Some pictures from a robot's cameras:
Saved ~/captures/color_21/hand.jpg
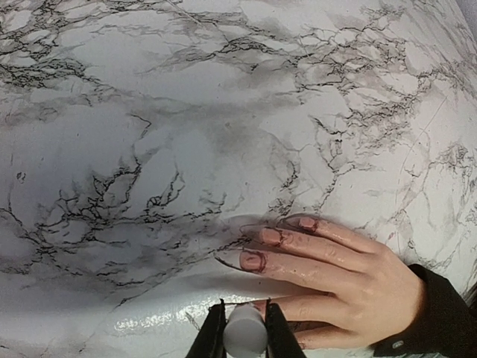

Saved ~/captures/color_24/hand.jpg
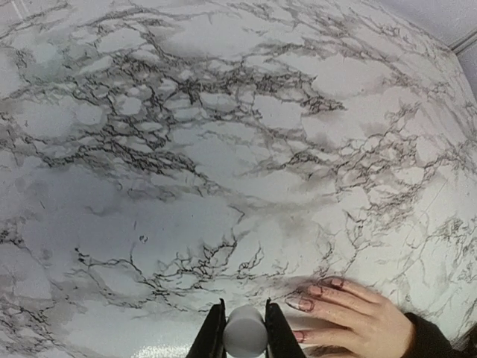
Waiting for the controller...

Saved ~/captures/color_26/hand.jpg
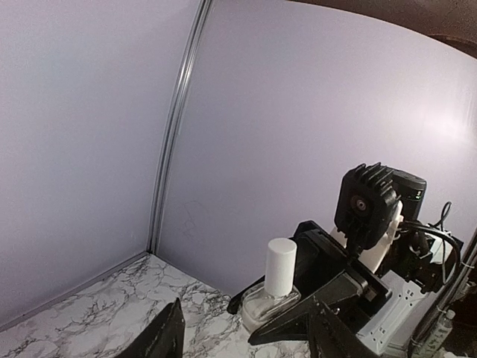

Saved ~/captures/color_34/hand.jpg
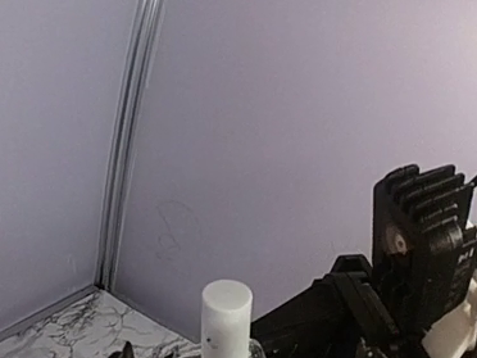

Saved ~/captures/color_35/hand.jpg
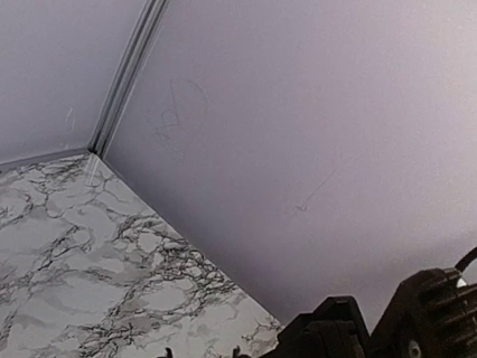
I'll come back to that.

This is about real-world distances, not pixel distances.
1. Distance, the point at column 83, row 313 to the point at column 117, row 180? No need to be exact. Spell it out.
Three hundred forty-five millimetres.
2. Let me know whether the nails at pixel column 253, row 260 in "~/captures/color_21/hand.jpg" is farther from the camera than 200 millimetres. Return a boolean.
False
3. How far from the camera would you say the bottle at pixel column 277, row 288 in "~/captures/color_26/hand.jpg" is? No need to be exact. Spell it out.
One hundred thirty-three millimetres.
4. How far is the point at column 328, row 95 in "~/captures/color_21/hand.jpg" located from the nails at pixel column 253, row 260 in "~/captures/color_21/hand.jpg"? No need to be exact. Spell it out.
One hundred forty-one millimetres.
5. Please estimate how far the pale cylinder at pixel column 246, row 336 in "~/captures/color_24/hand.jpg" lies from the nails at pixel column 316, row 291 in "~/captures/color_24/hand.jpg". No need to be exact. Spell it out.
One hundred seventy-one millimetres.
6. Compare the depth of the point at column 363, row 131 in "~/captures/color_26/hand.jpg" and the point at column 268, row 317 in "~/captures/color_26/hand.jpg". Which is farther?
The point at column 363, row 131 in "~/captures/color_26/hand.jpg".
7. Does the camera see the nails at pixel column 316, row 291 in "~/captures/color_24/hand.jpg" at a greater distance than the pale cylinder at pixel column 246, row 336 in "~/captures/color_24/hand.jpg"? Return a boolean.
True
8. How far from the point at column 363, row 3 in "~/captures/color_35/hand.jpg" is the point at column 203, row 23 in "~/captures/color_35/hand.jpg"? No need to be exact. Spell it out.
Two hundred ninety-seven millimetres.
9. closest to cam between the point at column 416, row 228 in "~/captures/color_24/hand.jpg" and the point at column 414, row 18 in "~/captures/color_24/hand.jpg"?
The point at column 416, row 228 in "~/captures/color_24/hand.jpg".
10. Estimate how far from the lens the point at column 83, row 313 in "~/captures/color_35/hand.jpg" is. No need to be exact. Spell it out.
Four hundred sixty-two millimetres.
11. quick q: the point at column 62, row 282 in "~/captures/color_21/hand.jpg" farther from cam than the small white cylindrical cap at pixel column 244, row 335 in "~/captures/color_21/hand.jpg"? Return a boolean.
True
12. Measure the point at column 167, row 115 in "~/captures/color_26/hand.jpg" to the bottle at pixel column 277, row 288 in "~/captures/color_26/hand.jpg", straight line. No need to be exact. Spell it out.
Seven hundred fifty-nine millimetres.
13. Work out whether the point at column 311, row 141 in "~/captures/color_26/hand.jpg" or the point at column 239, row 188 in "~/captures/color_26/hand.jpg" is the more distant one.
The point at column 239, row 188 in "~/captures/color_26/hand.jpg".
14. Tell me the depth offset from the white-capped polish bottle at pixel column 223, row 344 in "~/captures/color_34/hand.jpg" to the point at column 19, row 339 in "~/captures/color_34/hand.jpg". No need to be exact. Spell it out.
Five hundred forty-eight millimetres.
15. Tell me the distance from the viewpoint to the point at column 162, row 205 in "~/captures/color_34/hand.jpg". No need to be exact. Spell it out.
Eight hundred forty-six millimetres.
